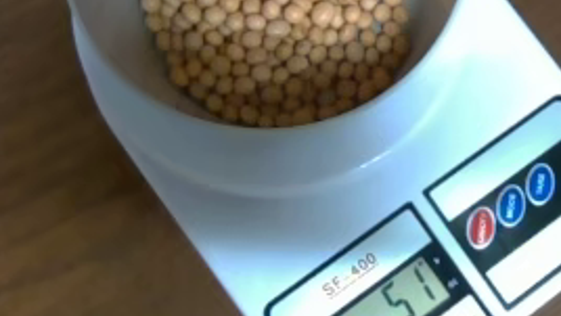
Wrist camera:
the scale at x=369, y=300 distance to camera	24 cm
estimated depth of the spot at pixel x=281, y=302	24 cm
lens-to-spot at pixel x=160, y=264 distance	27 cm
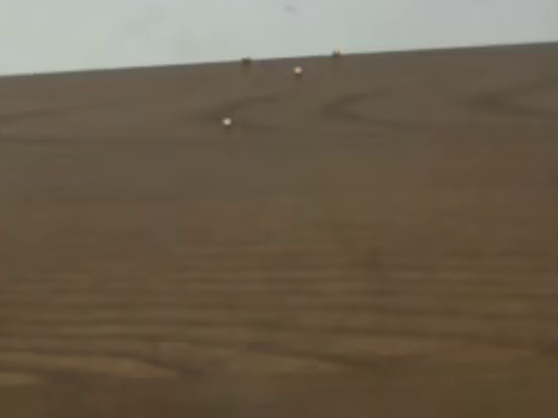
the spot at pixel x=405, y=379 distance to camera	31 cm
estimated depth of the spot at pixel x=283, y=225	41 cm
lens-to-spot at pixel x=296, y=374 distance	32 cm
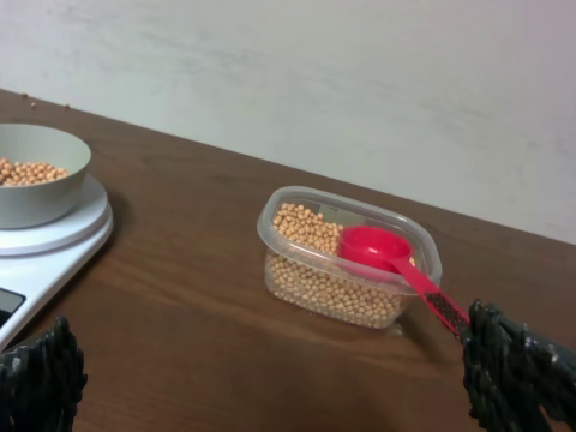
the tub at x=329, y=289 distance to camera	33 cm
estimated depth of the scoop at x=387, y=255	35 cm
lens-to-bowl at x=5, y=177 distance	32 cm
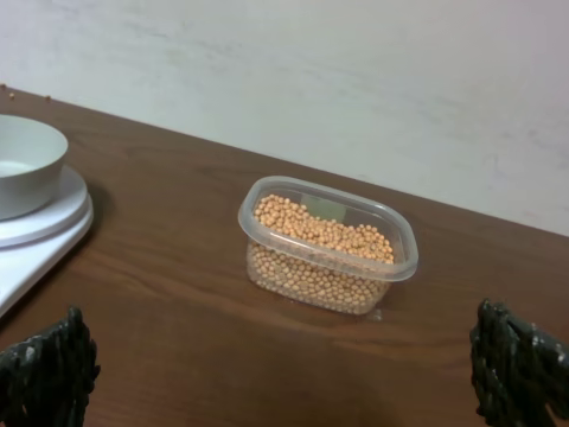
the pale wall at x=375, y=83 distance to camera	55 cm
estimated depth of the spot at pixel x=566, y=187	60 cm
lens-to-spot at pixel x=535, y=30 distance	50 cm
